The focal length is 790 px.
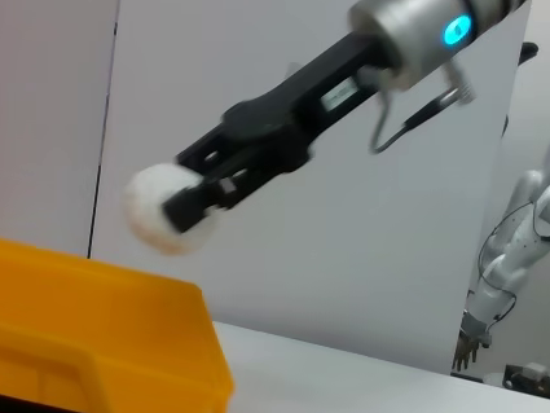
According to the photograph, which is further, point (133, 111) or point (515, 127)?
point (515, 127)

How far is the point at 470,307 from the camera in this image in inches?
78.51

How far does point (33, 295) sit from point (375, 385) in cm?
33.0

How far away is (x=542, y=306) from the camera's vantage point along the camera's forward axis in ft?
8.133

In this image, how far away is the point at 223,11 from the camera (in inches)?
30.84

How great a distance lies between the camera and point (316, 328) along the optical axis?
821mm

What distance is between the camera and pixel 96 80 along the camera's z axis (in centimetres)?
79.4

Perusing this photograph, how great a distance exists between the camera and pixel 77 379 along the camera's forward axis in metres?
0.371

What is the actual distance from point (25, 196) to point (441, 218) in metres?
0.403

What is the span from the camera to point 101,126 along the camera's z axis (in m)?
0.815

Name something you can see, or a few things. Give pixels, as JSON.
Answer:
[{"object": "paper ball", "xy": [158, 209]}]

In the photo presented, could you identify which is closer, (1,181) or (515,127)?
(1,181)

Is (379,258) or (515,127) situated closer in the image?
(379,258)

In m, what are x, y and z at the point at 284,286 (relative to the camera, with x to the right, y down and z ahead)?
(0.009, 0.084, 0.820)

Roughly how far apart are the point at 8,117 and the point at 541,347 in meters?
2.150

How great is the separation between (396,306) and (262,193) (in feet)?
0.591

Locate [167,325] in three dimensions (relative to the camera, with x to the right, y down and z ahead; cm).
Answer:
(-6.8, 7.6, 49.7)

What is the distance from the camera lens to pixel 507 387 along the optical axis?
2.166 m
